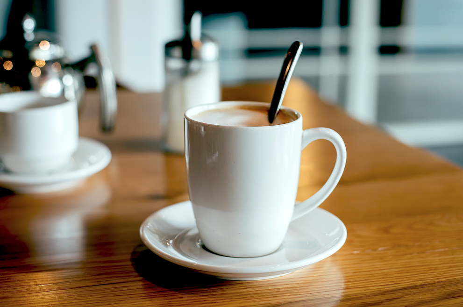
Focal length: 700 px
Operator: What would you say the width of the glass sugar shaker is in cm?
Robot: 6.2
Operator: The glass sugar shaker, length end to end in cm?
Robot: 15.9
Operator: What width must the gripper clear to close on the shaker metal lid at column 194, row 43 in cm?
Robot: 5.5
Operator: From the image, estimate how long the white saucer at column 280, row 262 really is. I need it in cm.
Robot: 14.8
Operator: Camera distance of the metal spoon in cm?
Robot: 52.2
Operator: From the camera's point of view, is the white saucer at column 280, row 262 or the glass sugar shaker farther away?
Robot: glass sugar shaker
